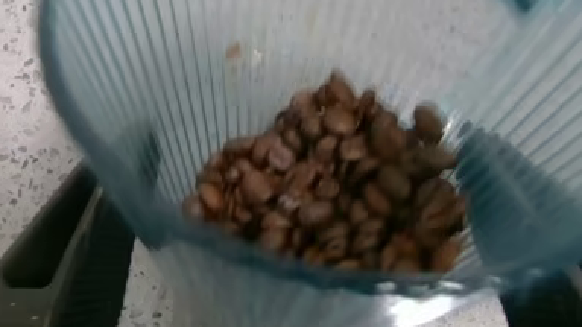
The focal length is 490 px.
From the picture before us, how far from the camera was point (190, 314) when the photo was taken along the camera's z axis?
0.152 m

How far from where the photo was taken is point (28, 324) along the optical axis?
0.223 ft

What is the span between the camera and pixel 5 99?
0.573 feet

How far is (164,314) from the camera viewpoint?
151mm

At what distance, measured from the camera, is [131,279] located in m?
0.154

